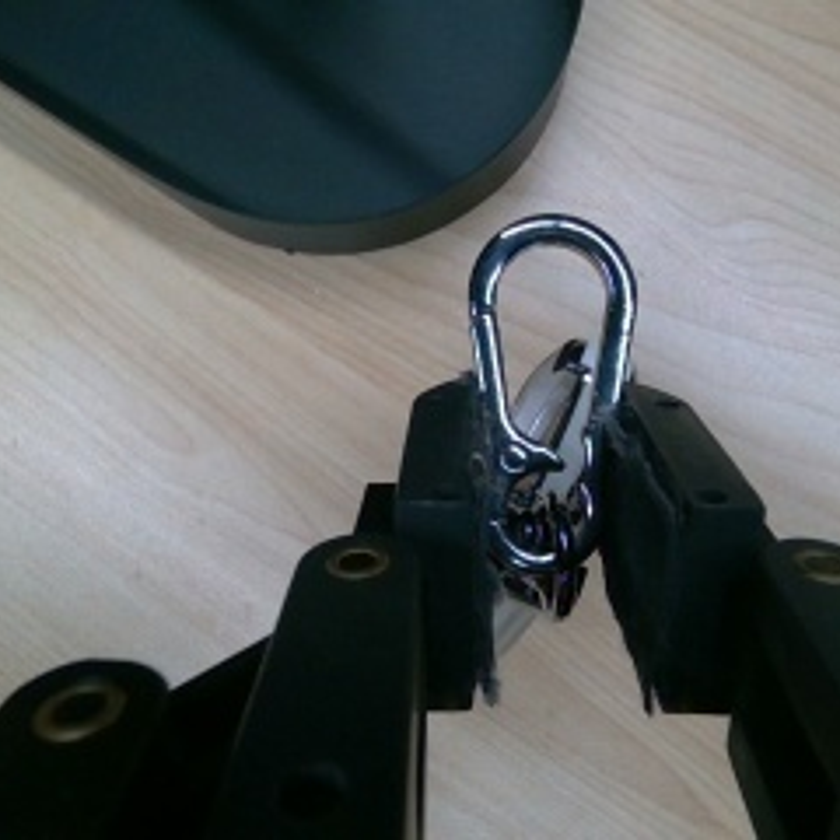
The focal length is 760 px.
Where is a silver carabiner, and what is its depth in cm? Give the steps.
Location: (540, 530)
Edge pixels: (477, 393), (621, 393)
Size in the image = 621 - 477 = 144 px
Physical size ≈ 2.0 cm
Depth = focal length * physical size / size in the image = 760 * 2.0 / 144 = 10.6 cm
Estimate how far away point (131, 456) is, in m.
0.231
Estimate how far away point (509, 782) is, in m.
0.227
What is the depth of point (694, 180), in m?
0.241
